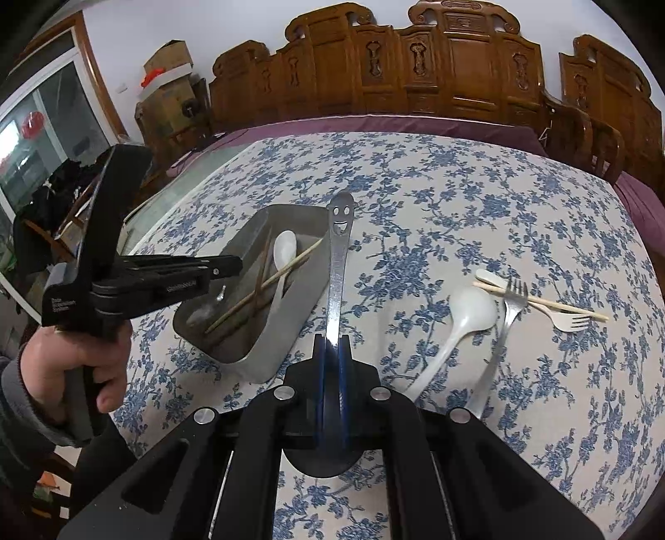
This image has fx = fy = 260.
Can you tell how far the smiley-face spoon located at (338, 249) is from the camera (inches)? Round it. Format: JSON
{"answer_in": 6}
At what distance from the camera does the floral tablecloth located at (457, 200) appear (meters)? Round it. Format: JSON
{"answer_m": 0.34}
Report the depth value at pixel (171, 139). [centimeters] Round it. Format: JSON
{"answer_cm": 134}
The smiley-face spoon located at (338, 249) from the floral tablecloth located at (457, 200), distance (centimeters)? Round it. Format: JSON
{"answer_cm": 29}
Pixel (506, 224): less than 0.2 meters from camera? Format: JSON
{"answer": false}
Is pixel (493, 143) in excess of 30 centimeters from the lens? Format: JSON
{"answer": true}
